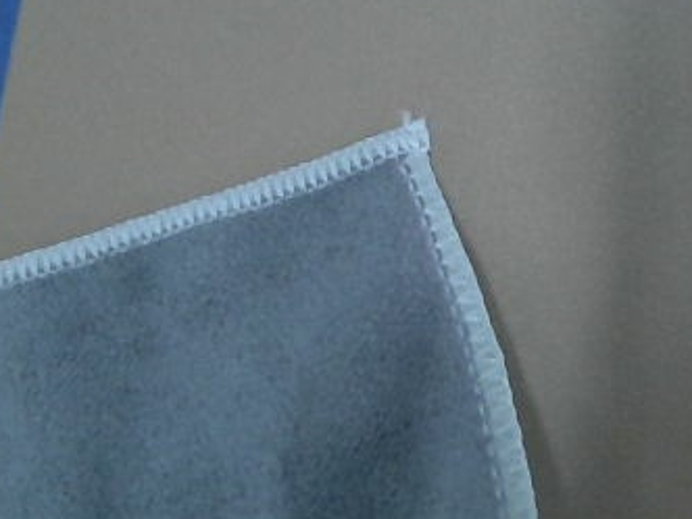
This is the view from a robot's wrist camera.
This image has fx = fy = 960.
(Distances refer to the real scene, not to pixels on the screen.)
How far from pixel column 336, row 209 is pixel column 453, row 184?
Looks like 2.6 cm.

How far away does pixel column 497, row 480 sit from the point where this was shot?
Estimated at 18.7 cm.

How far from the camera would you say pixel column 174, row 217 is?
That's 21.7 cm.

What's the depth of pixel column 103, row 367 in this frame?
Estimated at 21.4 cm.

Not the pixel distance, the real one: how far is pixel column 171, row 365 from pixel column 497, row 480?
approx 7.3 cm

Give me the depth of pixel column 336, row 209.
Close to 20.8 cm.

